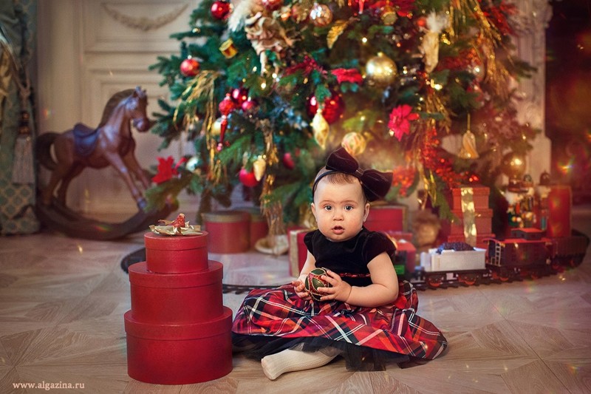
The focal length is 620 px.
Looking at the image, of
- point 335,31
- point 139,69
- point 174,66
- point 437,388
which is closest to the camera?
point 437,388

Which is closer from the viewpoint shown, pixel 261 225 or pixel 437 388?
pixel 437 388

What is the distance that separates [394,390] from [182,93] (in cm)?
188

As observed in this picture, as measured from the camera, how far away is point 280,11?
2416 mm

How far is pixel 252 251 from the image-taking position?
2.99 meters

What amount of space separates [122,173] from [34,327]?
5.24 feet

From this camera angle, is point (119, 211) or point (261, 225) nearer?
point (261, 225)

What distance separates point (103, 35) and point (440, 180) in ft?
8.24

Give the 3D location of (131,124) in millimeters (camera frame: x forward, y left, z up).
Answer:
(3639, 960, 423)

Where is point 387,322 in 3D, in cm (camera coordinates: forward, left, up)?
(149, -22, -30)

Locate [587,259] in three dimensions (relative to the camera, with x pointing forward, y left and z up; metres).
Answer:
(2.71, -1.27, -0.27)

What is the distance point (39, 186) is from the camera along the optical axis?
12.6 feet

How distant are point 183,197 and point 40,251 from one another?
1.16 meters

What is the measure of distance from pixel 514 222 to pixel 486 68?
70cm

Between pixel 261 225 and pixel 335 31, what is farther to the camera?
pixel 261 225

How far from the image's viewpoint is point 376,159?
258 cm

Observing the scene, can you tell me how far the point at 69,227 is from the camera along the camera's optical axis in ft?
11.2

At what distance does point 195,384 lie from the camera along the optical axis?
4.44 ft

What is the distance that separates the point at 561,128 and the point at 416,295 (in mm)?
3155

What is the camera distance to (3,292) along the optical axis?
2.23m

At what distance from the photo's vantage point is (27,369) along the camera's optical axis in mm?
1467

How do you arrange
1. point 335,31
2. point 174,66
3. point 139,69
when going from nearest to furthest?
point 335,31 → point 174,66 → point 139,69

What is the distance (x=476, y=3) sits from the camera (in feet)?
8.23
